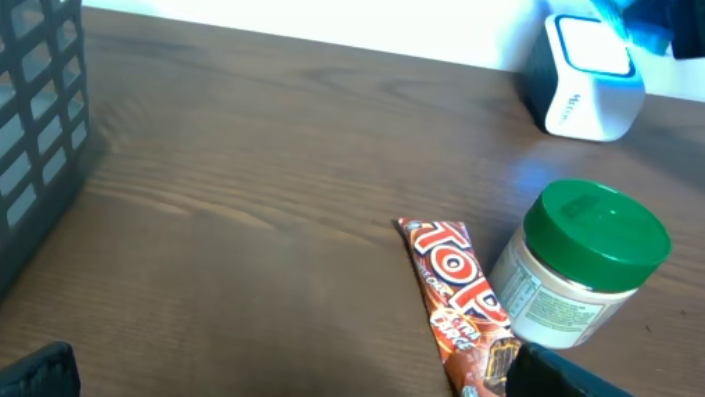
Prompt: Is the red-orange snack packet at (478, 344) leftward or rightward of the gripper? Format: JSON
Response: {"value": "right"}

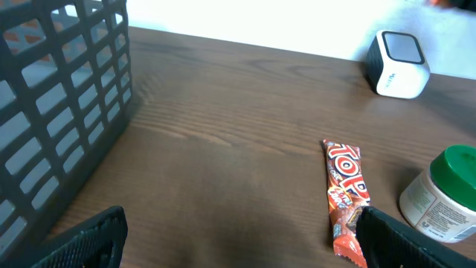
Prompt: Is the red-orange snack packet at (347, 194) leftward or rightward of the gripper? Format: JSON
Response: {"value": "right"}

